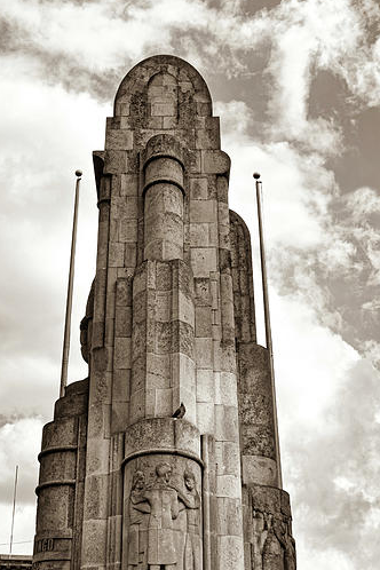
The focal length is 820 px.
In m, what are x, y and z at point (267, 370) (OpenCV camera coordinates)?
(1.56, 1.73, 16.85)

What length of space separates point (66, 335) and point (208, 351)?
3576mm

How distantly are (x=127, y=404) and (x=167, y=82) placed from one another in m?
7.80

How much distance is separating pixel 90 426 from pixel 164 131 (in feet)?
22.7

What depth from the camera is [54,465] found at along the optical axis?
1509cm

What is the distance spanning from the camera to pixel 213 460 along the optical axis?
14578mm

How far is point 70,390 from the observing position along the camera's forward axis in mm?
15893

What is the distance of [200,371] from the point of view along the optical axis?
1546 cm

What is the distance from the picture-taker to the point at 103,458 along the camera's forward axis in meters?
14.7

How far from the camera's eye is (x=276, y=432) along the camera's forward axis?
16.3 meters

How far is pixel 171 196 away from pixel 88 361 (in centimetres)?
368

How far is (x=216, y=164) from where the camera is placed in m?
18.0

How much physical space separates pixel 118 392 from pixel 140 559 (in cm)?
337

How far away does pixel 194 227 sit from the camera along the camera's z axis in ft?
56.3

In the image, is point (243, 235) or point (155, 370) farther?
point (243, 235)

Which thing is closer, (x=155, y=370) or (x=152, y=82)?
(x=155, y=370)

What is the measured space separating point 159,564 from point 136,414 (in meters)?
2.72

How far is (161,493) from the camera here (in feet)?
43.1

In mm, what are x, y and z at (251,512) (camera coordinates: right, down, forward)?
(1103, 4116, 15036)

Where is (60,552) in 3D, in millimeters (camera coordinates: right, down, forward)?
(-2272, 4667, 14326)
